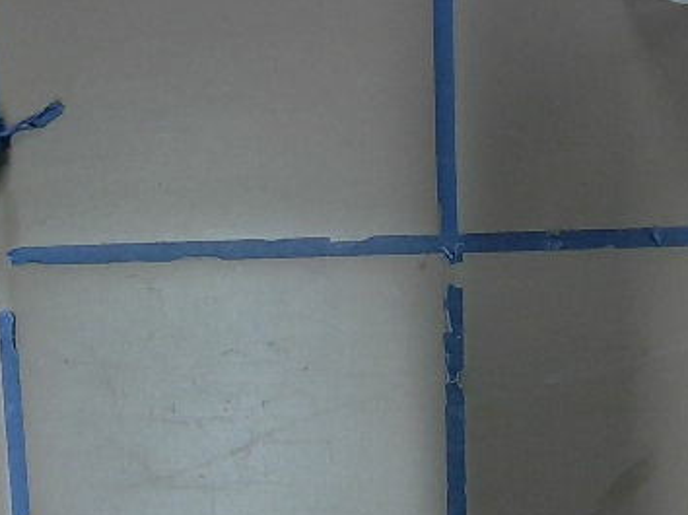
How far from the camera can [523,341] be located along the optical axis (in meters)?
0.47

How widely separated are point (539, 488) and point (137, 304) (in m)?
0.24

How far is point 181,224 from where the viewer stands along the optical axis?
1.561 feet

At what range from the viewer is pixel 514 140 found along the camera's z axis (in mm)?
461

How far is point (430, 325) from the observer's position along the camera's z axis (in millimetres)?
474

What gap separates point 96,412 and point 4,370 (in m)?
0.06

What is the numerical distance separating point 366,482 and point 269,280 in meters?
0.12

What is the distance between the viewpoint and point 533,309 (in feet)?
1.54

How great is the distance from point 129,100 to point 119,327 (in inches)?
4.77

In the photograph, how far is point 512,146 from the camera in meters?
0.46

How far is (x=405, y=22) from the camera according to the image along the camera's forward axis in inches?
18.04

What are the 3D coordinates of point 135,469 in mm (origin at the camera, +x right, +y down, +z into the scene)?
(-115, 117, 492)

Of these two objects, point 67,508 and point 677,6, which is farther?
point 67,508

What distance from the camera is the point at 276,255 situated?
18.69 inches

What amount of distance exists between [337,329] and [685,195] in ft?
0.63

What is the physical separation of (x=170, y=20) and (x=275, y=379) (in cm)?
19.6

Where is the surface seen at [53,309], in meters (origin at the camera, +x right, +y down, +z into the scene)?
(-0.157, 0.028, 0.485)

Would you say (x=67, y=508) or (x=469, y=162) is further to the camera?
(x=67, y=508)

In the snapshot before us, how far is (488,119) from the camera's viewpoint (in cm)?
46.1

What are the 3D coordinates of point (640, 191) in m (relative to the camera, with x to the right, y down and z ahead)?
(0.151, -0.034, 0.460)
